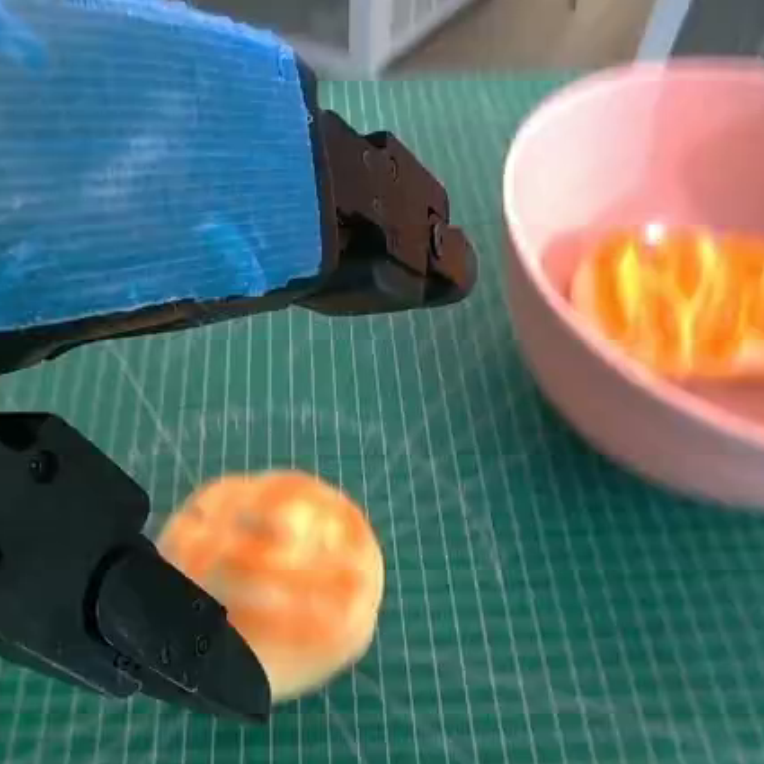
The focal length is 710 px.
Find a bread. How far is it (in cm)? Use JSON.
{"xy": [279, 545], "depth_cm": 21.2}
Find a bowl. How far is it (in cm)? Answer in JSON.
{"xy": [750, 146], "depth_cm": 30.7}
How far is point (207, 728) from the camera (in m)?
0.235
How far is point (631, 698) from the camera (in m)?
0.239
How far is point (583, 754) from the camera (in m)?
0.229
